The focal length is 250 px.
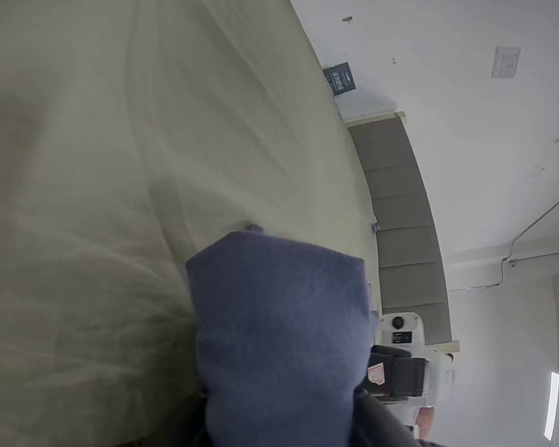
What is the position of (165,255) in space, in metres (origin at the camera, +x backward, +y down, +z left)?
(-0.093, 0.012, 0.045)

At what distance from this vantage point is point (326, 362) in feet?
0.217

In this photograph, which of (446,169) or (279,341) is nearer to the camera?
(279,341)

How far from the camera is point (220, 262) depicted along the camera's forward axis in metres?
0.079

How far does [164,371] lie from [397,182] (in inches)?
47.04

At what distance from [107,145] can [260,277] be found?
7.0 cm

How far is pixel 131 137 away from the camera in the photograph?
0.085 metres

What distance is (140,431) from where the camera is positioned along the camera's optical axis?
0.192 ft

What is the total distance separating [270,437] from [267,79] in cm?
27.8

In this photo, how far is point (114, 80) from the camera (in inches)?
3.06

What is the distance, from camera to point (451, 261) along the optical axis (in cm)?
272.4

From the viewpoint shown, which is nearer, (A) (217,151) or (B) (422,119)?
(A) (217,151)

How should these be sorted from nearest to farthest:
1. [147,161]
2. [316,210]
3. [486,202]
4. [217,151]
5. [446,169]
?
1. [147,161]
2. [217,151]
3. [316,210]
4. [446,169]
5. [486,202]

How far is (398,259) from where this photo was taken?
0.971 metres

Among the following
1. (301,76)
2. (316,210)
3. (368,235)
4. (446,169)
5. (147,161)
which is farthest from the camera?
(446,169)

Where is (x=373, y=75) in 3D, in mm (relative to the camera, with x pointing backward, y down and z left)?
(-1086, -747, -451)

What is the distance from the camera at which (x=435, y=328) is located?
81.3 centimetres

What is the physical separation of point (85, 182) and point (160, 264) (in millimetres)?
42

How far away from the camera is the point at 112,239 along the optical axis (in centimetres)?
7.3

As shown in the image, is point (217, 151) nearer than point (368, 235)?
Yes

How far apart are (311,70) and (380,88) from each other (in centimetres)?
80.5

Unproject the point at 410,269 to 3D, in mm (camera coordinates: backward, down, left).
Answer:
(-937, 172, -534)

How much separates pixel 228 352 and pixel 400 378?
0.170 meters
